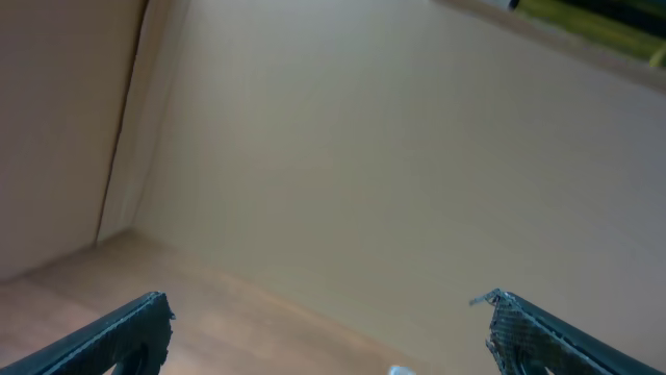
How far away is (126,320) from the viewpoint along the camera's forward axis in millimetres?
75

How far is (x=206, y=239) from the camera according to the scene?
85.0 centimetres

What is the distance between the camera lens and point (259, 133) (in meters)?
0.74

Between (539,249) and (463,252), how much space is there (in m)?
0.15

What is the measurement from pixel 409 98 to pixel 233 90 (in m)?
0.37

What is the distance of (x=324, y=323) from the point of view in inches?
33.15

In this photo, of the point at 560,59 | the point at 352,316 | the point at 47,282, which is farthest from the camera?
the point at 352,316

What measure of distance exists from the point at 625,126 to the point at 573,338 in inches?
28.65

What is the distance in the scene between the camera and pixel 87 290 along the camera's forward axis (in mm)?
658

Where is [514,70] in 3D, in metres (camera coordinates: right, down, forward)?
(0.328, -0.214, 0.607)

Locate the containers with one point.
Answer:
(400,371)

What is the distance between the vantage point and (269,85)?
0.71 metres

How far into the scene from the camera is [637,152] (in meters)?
0.61

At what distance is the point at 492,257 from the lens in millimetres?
719

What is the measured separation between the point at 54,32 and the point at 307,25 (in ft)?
1.35

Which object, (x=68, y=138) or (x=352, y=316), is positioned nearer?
(x=68, y=138)

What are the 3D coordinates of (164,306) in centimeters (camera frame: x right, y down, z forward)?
(-4.7, 3.3, 9.4)

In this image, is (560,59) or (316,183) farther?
(316,183)

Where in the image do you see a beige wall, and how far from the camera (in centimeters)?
[363, 156], 71.3 centimeters
